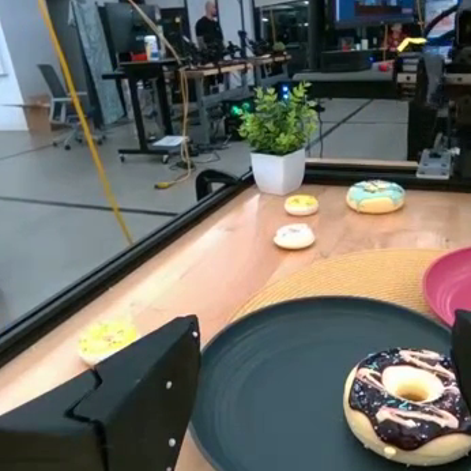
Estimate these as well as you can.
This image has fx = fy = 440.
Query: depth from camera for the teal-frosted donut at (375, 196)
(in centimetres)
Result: 62.6 cm
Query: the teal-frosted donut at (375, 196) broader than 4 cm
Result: yep
